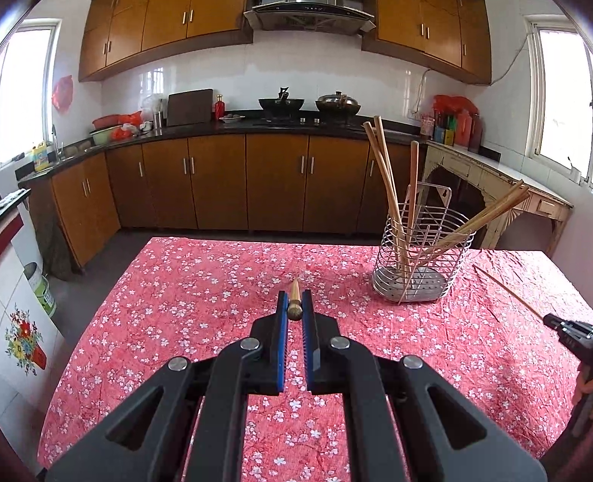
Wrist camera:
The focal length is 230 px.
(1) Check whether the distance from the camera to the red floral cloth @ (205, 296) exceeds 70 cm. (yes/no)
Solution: no
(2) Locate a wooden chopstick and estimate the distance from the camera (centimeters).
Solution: (295, 296), 12 cm
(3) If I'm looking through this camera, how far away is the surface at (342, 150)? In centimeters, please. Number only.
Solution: 133
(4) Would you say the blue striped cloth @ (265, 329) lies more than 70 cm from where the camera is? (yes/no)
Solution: no blue striped cloth in view
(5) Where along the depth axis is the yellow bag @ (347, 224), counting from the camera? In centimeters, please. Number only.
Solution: not in the image
